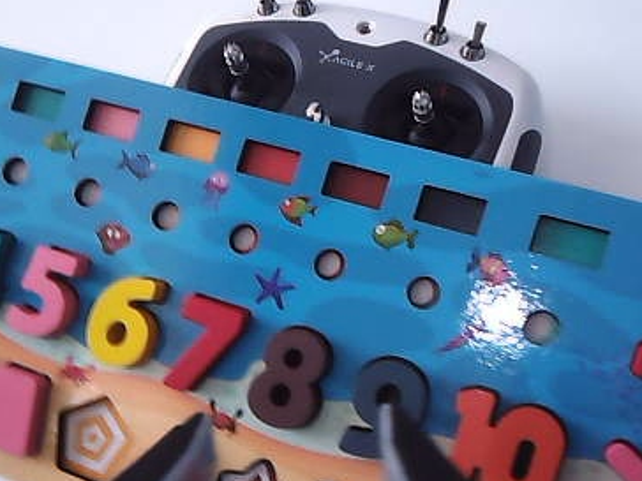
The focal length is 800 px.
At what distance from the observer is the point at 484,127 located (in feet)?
1.114

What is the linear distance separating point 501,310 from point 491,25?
0.681ft

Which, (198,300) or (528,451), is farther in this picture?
(198,300)

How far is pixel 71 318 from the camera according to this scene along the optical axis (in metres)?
0.341

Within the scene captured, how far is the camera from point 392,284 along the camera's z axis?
1.003 feet

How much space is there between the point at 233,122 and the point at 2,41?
226 mm

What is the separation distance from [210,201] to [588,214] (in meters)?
0.149

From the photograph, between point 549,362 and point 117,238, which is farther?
point 117,238

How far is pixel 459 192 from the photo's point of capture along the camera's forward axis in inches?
11.99

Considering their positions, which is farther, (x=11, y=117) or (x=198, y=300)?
(x=11, y=117)

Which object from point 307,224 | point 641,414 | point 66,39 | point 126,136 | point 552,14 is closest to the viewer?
point 641,414

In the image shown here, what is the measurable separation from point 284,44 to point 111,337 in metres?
0.153

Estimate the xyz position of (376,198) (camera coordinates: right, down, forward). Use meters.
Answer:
(0.022, -0.017, 0.316)

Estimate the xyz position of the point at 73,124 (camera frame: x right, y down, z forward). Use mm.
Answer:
(-108, -50, 358)

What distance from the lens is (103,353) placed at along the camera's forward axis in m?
0.328

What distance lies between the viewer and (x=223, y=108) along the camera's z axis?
13.31 inches

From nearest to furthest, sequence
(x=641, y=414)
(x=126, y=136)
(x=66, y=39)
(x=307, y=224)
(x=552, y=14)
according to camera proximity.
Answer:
(x=641, y=414) → (x=307, y=224) → (x=126, y=136) → (x=552, y=14) → (x=66, y=39)

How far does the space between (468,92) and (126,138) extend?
5.86 inches

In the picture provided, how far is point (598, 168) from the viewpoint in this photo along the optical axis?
0.388 metres

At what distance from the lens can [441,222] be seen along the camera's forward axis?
30.6cm

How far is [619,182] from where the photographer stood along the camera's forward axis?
0.383 meters

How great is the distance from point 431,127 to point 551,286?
0.304 ft

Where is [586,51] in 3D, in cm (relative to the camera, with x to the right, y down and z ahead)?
(13.9, -9.8, 42.3)
